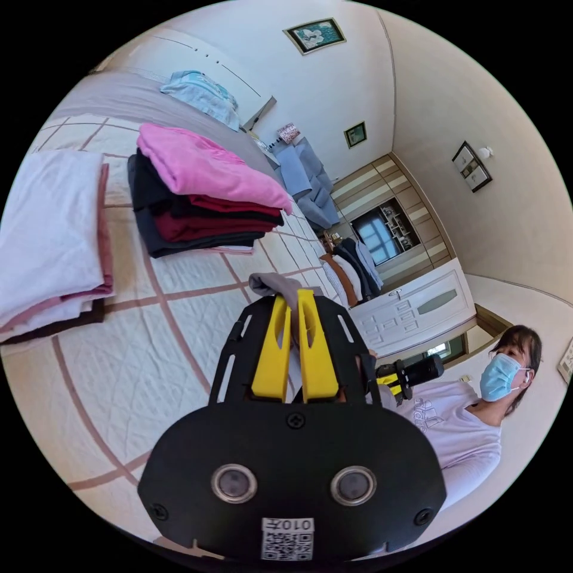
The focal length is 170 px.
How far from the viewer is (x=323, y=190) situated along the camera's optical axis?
313.3 cm

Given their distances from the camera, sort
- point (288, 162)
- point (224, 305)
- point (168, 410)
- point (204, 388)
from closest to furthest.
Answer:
1. point (168, 410)
2. point (204, 388)
3. point (224, 305)
4. point (288, 162)

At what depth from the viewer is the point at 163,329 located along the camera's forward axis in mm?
214

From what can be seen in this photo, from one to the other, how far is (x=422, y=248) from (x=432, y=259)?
1.182ft

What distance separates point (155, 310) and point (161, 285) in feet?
0.155

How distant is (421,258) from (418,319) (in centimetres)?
201.4

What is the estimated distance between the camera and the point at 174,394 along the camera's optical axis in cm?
18.2

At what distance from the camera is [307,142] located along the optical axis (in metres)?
2.006

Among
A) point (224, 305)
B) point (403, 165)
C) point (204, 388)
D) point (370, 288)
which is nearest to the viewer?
point (204, 388)

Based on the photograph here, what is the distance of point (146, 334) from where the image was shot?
0.189m

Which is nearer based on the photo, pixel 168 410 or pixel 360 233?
pixel 168 410

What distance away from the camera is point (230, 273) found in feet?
1.295

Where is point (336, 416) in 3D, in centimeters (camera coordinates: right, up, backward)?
(1.7, -4.2, -4.7)

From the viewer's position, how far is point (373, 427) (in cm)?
4.2

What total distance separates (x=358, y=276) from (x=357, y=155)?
12.209ft

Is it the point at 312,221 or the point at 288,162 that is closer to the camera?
the point at 288,162

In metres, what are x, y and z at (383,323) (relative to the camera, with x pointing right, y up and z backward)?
(1.514, -0.492, -2.387)

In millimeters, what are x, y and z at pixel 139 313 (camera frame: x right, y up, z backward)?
(-227, -31, -193)

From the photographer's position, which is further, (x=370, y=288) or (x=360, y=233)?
(x=360, y=233)

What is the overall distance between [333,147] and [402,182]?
2.015 metres

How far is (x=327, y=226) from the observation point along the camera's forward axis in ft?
11.875

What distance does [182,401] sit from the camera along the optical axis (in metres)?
0.186

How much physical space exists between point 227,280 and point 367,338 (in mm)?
2722
